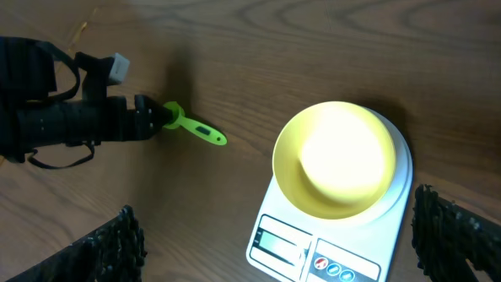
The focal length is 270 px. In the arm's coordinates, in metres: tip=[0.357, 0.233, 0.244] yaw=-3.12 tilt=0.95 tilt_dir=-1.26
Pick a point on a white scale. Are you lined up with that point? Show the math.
White scale: pixel (308, 248)
Going straight down, the gripper lands at: (350, 254)
Gap right in the image ~ -0.044 m
Gap up in the image ~ 0.007 m
Image right, in the arm's axes = (cos(yaw), sin(yaw)) = (cos(-3.12), sin(-3.12)) = (-1.000, -0.022)
Image up, in the arm's axes = (-sin(yaw), cos(yaw)) = (0.022, -1.000)
Move = gap right * image right + gap up * image up = -0.044 * (-1.000, -0.022) + 0.007 * (0.022, -1.000) = (0.044, -0.006) m
Target = tip + move = (0.357, 0.233) + (0.044, -0.006) = (0.401, 0.227) m
Distance to move = sqrt(0.044**2 + (-0.006)**2) = 0.044 m
Lined up (within 0.02 m)? 0.044 >= 0.02, so no
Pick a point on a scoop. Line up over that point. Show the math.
Scoop: pixel (194, 126)
Going straight down, the gripper lands at: (350, 254)
Gap right in the image ~ -0.220 m
Gap up in the image ~ 0.190 m
Image right, in the arm's axes = (cos(yaw), sin(yaw)) = (cos(-3.12), sin(-3.12)) = (-1.000, -0.022)
Image up, in the arm's axes = (-sin(yaw), cos(yaw)) = (0.022, -1.000)
Move = gap right * image right + gap up * image up = -0.220 * (-1.000, -0.022) + 0.190 * (0.022, -1.000) = (0.224, -0.185) m
Target = tip + move = (0.357, 0.233) + (0.224, -0.185) = (0.581, 0.048) m
Distance to move = sqrt(0.224**2 + (-0.185)**2) = 0.291 m
Lined up before the move (within 0.02 m)? 0.291 >= 0.02, so no
